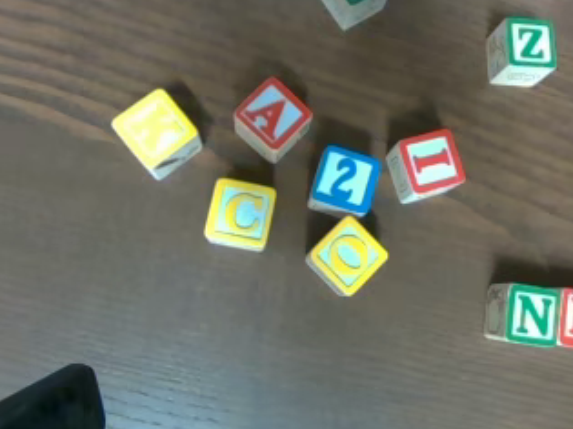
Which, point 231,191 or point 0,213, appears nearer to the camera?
point 231,191

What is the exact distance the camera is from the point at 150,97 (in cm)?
30.0

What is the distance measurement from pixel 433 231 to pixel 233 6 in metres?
0.172

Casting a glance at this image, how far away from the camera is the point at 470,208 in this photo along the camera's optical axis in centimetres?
33.2

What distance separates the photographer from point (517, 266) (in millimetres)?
329

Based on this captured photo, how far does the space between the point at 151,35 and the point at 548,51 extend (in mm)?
223

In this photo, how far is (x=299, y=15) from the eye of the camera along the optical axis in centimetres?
34.3

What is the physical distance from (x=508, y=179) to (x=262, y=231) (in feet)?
0.495

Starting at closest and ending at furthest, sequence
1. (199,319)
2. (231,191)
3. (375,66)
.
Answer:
(231,191), (199,319), (375,66)

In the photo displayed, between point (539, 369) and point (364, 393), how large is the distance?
102mm

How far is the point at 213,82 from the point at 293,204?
0.265 ft

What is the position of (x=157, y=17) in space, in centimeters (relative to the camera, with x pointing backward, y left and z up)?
(-33.8, 7.0, 11.0)

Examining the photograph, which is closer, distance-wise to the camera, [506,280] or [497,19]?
[506,280]

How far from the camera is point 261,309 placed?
0.319m

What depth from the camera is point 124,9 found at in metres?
0.338

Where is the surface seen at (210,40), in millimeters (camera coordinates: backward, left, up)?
(-338, 42, 98)

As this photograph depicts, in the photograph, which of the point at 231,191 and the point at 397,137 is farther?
the point at 397,137

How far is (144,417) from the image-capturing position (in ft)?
1.013

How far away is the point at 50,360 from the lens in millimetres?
311

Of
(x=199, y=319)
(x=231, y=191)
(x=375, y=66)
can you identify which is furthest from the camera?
(x=375, y=66)

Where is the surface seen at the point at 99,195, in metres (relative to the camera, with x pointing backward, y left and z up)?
(-0.323, 0.095, 0.010)

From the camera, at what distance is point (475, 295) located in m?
0.325
